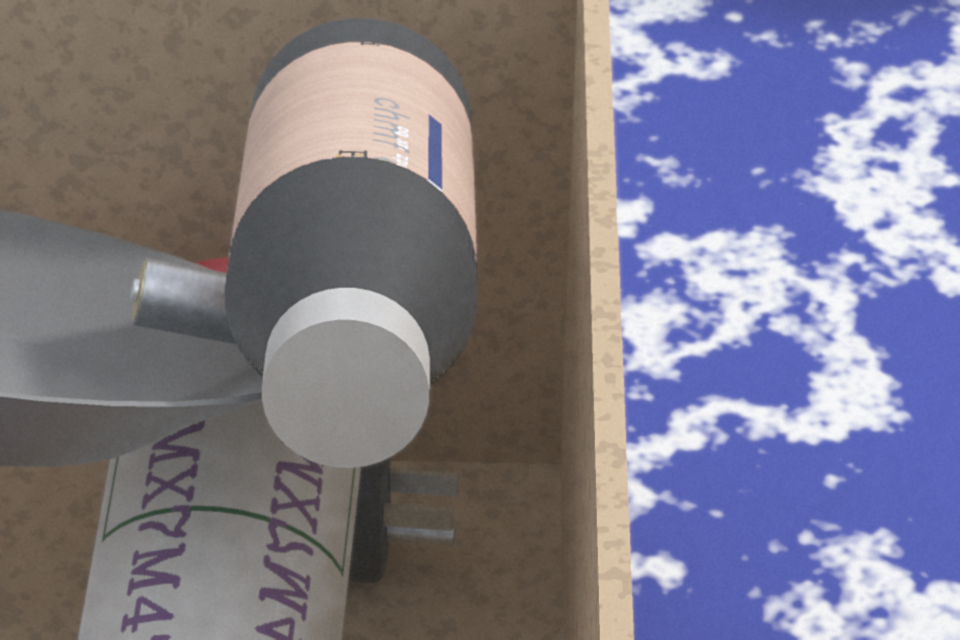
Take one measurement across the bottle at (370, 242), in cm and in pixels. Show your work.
Physical span ≈ 4.7 cm
Edge pixels: (231, 242), (475, 242)
Apparent span = 475 − 231 = 244 px
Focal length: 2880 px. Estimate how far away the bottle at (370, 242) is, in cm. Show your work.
Depth = focal length × physical span ÷ apparent span = 2880 × 4.7 ÷ 244 = 55.5 cm
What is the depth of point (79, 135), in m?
0.686
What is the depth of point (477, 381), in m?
0.731
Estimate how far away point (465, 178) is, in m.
0.579
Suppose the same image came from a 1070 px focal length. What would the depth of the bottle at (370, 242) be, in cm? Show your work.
Depth = focal length × physical span ÷ apparent span = 1070 × 4.7 ÷ 244 = 20.6 cm
